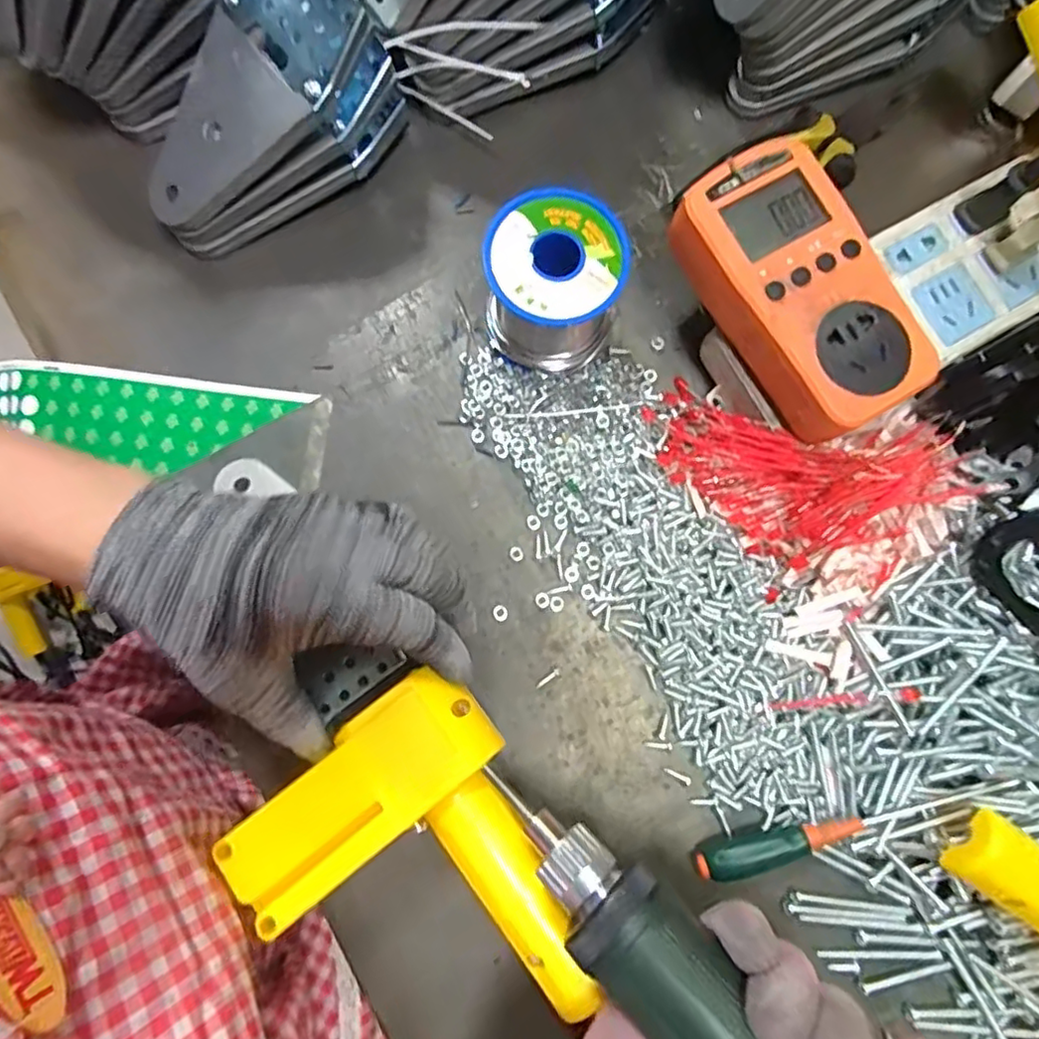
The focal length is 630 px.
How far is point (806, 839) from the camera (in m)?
0.283
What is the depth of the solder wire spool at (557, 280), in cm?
31.2
